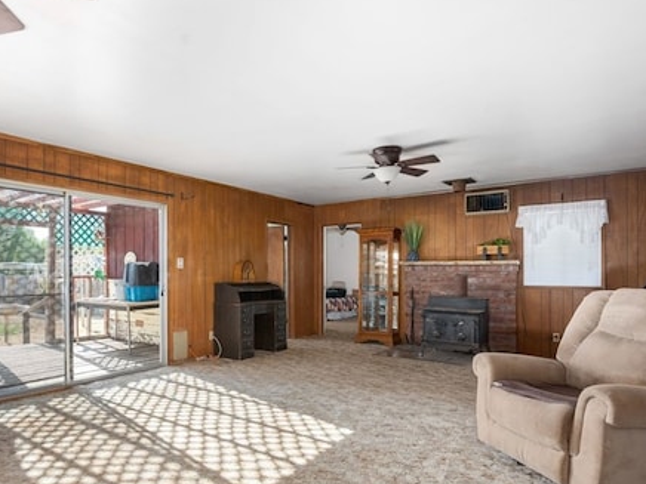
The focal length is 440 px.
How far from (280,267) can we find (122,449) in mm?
5174

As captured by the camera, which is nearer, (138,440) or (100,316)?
(138,440)

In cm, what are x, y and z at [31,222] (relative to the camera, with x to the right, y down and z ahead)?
(-289, -19, 415)

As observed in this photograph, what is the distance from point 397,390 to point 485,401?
159 centimetres

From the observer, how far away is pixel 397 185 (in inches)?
262

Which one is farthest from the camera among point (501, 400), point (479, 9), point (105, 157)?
point (105, 157)

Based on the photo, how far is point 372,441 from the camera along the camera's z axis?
2.96 meters

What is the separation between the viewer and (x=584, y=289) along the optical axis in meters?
6.04

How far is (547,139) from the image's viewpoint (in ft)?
14.7

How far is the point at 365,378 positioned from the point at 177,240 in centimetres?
279

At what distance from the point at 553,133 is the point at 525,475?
302 centimetres

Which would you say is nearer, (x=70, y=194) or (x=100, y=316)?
(x=70, y=194)

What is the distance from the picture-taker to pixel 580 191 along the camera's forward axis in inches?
244

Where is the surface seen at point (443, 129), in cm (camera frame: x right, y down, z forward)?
(103, -97, 407)

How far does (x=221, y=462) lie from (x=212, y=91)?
7.93 feet

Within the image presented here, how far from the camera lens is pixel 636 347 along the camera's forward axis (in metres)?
2.75

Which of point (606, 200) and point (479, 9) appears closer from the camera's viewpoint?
point (479, 9)

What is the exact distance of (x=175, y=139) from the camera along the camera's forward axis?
13.4 ft

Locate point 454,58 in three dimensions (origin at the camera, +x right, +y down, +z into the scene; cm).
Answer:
(74, -106, 274)

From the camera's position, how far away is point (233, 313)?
567cm

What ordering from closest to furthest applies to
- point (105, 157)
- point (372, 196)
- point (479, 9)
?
point (479, 9)
point (105, 157)
point (372, 196)

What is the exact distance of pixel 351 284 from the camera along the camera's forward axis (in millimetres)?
11437

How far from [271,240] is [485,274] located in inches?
138
